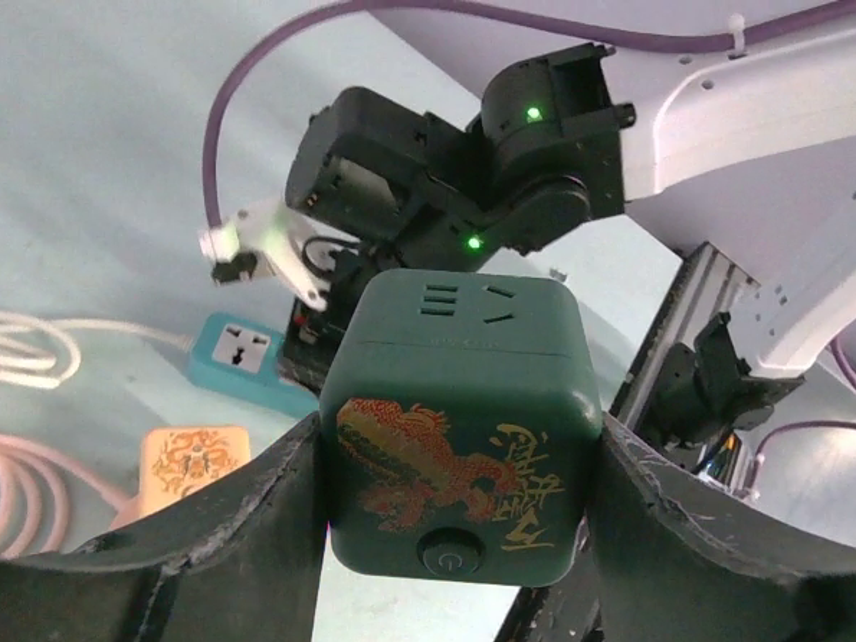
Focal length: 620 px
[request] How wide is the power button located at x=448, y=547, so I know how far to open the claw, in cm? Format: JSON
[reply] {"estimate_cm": 1.4}
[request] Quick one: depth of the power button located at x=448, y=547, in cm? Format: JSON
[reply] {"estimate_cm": 13.2}
